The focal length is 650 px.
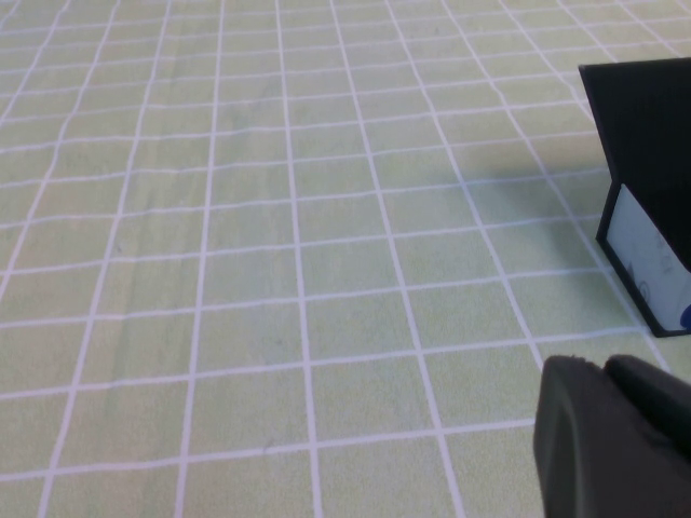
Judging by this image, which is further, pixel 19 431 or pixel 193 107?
pixel 193 107

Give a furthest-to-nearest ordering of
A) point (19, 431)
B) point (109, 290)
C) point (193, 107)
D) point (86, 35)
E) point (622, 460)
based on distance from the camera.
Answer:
1. point (86, 35)
2. point (193, 107)
3. point (109, 290)
4. point (19, 431)
5. point (622, 460)

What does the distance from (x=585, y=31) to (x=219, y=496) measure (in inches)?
17.73

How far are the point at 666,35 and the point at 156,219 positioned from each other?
0.407 metres

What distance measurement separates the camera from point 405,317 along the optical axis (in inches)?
11.90

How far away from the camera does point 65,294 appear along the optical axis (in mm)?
327

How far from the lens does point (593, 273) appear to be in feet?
1.039

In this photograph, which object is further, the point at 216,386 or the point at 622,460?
the point at 216,386

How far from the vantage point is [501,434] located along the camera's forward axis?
25.4 centimetres

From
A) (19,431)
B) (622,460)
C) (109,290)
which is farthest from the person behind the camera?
(109,290)

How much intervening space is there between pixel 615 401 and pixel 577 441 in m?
0.013

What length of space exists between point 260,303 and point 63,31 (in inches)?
15.63

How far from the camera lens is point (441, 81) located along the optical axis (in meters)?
0.469

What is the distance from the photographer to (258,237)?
35.1cm

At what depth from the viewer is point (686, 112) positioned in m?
0.292

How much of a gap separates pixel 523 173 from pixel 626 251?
9.5 centimetres

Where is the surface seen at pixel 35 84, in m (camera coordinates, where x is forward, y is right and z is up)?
(0.499, -0.232, 0.139)

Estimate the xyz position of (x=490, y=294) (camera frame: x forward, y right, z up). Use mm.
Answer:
(310, 71, -13)

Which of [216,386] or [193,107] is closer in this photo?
[216,386]

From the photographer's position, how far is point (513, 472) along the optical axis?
24.2cm

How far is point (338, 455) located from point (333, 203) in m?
0.162

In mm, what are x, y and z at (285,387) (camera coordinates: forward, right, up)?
(276, -24, -51)

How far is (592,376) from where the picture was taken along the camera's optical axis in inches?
4.01
